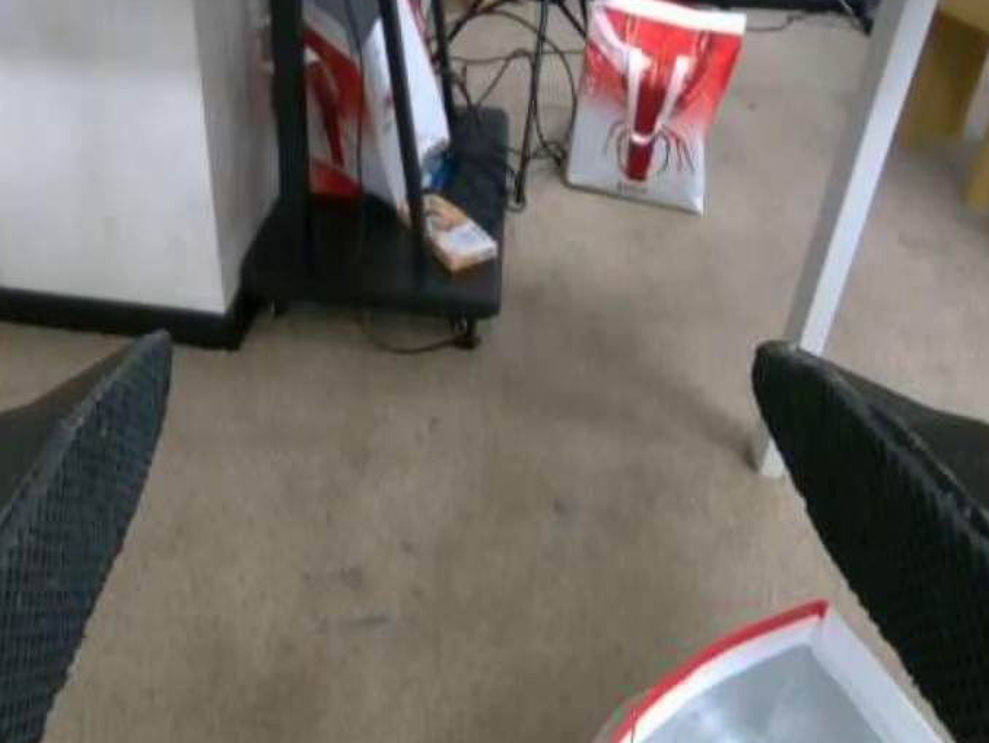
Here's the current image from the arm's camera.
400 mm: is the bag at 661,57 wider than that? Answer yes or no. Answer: No.
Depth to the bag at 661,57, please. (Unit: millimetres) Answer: 1376 mm.
